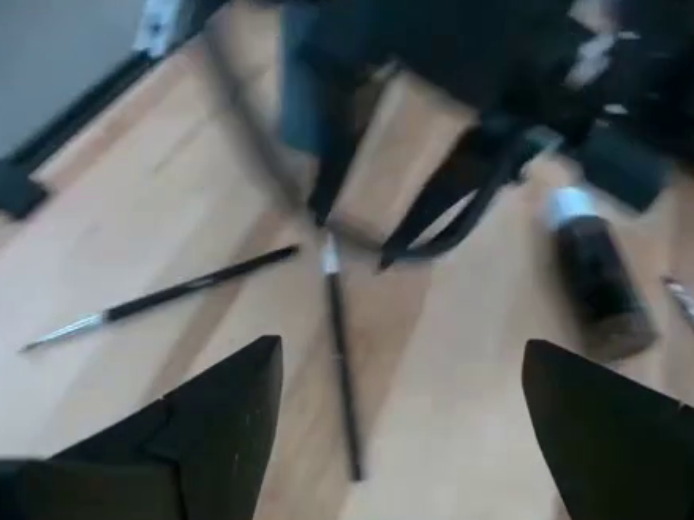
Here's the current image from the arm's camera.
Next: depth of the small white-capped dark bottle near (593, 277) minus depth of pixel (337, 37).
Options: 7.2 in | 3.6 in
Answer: 3.6 in
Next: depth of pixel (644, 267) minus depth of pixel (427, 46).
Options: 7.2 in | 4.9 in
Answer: 7.2 in
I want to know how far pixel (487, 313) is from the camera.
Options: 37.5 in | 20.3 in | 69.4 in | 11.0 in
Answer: 11.0 in
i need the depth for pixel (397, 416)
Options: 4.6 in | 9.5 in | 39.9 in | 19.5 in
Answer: 9.5 in
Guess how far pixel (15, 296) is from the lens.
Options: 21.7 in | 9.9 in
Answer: 9.9 in
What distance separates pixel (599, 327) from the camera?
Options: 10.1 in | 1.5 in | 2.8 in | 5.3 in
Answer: 10.1 in
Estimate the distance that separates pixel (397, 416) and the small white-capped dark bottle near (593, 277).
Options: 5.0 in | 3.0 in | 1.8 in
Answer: 5.0 in
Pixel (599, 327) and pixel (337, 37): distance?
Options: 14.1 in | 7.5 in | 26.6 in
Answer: 7.5 in
